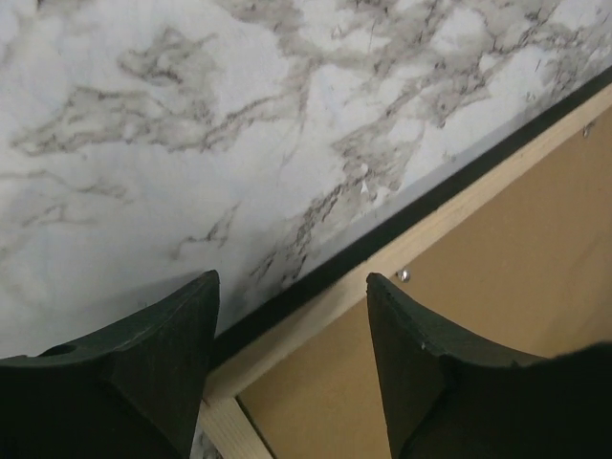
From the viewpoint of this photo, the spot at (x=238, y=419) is sixteen centimetres away.
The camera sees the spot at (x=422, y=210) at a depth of twenty centimetres.
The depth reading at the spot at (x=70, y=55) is twelve centimetres.
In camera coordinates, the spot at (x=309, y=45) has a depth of sixteen centimetres.
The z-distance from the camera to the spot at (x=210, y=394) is fifteen centimetres.
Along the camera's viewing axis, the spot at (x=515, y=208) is twenty-five centimetres out.
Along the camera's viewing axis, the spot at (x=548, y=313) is twenty-nine centimetres out.
